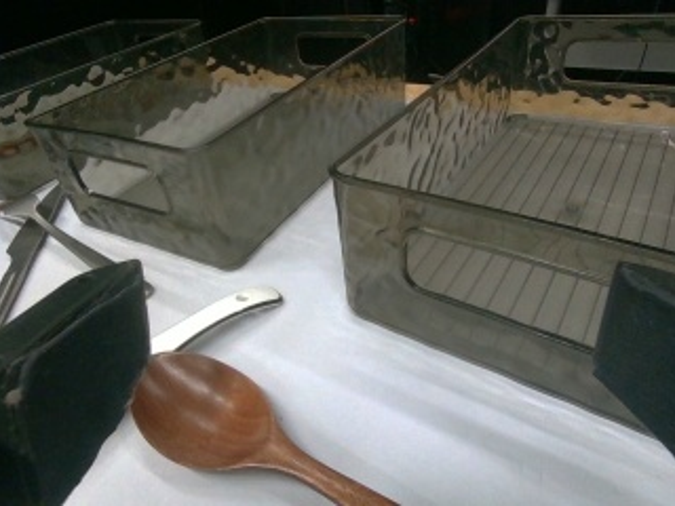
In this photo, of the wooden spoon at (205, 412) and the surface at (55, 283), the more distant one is the surface at (55, 283).
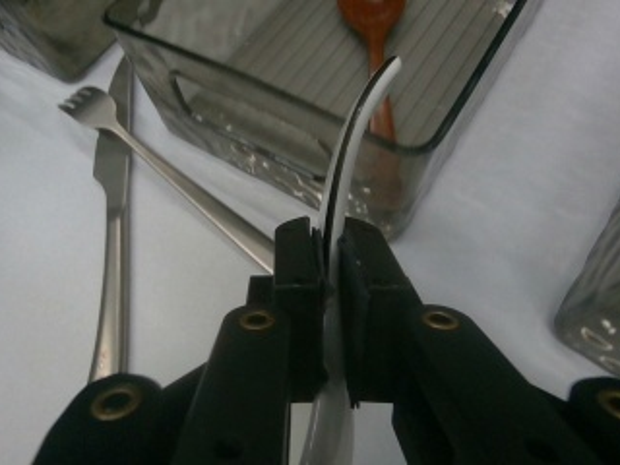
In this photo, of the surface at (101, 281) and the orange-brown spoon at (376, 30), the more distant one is the orange-brown spoon at (376, 30).
